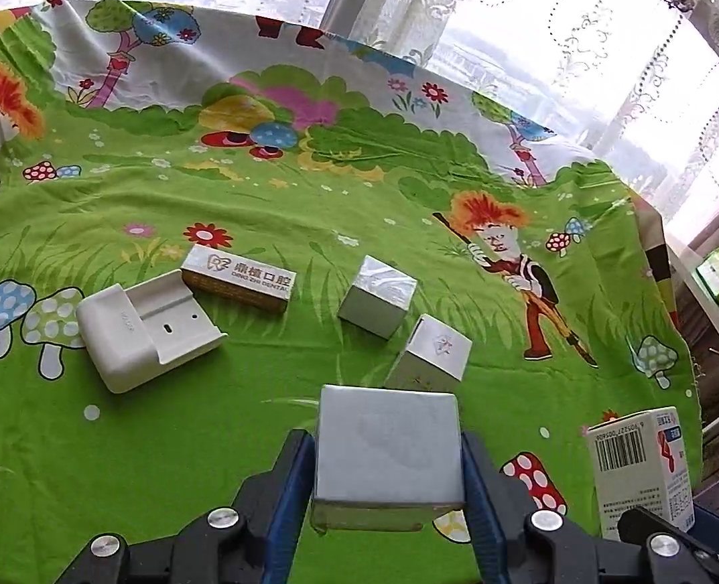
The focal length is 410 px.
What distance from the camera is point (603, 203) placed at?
48.8cm

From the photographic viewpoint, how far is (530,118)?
0.64m

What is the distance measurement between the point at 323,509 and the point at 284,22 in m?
0.59

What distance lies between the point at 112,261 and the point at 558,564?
0.30 m

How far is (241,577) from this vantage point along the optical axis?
0.06 metres

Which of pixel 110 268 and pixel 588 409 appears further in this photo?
pixel 588 409

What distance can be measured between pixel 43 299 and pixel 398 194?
0.38m

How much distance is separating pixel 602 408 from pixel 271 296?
320 mm

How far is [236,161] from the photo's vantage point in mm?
417

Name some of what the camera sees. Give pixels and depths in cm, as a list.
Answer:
- long dental box (240, 276): 27.5 cm
- white cube box (431, 355): 24.8 cm
- plain silver-white box (388, 447): 10.1 cm
- white plastic holder (142, 331): 20.7 cm
- silver cube box (378, 305): 28.5 cm
- cartoon tablecloth (122, 459): 17.5 cm

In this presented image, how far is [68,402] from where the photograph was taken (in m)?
0.18

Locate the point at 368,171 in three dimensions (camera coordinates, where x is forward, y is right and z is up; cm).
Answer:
(48.5, 1.0, 14.6)

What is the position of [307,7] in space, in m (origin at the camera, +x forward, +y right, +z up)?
(0.507, -0.083, 0.428)

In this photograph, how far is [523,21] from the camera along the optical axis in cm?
52.2

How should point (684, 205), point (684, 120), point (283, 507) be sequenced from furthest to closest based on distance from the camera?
1. point (684, 205)
2. point (684, 120)
3. point (283, 507)

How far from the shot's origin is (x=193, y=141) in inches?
16.30

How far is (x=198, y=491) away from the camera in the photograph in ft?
0.59
